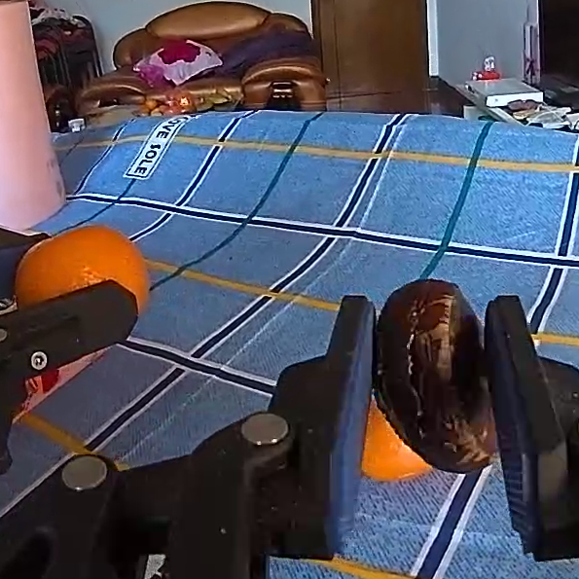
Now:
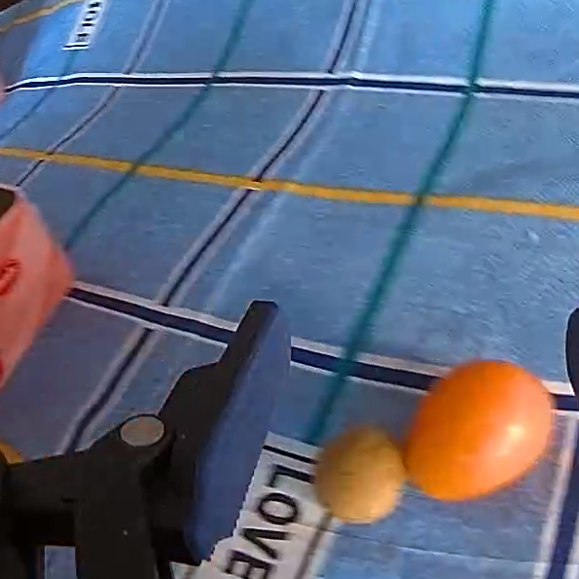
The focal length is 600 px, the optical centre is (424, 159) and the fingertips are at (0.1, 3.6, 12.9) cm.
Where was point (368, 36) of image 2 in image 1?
[371, 203]
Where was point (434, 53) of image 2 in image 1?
[419, 220]
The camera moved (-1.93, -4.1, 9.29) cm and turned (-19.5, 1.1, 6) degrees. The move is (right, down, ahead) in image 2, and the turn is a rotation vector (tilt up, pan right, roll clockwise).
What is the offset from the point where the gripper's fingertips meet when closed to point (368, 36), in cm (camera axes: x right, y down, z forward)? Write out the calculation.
Match in image 1: (371, 203)
Lens distortion: too large to triangulate
Depth by eye ≈ 32.4 cm
Right of the camera ≈ -3.1 cm
Down from the camera ≈ -6.8 cm
From the fingertips = (right, down, depth) - fingertips = (-3.1, -6.8, 32.4) - (0.1, 3.6, 12.9) = (-3.2, -10.4, 19.5) cm
Is that point where the fingertips would close? no
